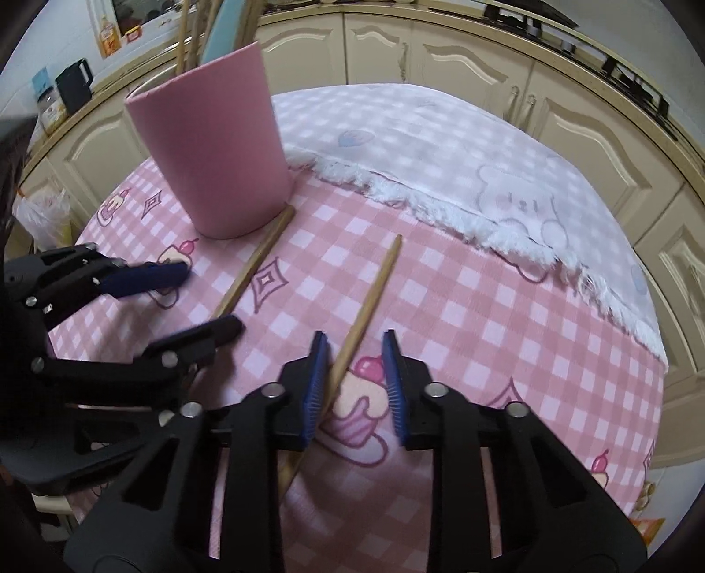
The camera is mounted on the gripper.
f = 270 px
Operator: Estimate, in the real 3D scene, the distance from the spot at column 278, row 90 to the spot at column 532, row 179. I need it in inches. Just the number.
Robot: 42.2
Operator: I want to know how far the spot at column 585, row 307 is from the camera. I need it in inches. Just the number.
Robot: 5.0
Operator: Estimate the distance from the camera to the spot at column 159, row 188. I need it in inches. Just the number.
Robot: 8.0
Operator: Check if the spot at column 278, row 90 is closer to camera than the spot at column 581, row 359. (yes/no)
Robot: No.
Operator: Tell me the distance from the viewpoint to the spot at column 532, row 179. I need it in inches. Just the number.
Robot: 7.2
